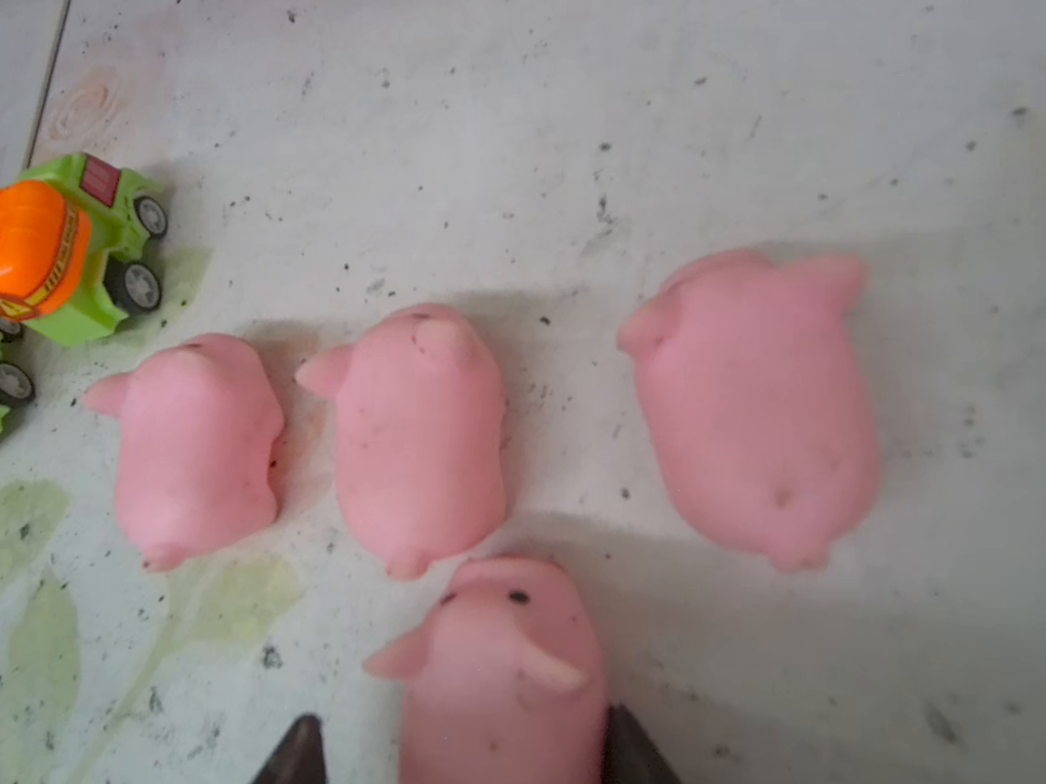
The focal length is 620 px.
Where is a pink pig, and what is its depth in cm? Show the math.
Position in the image: (500, 668)
Opposite edges: (400, 762), (606, 718)
Apparent span = √((606 - 400)² + (762 - 718)²) = 211 px
Actual span ≈ 2.9 cm
Distance from the camera = focal length × actual span / apparent span = 620 × 2.9 / 211 = 8.5 cm
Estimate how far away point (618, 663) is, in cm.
10.3
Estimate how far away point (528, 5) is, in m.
0.16
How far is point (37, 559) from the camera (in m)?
0.16
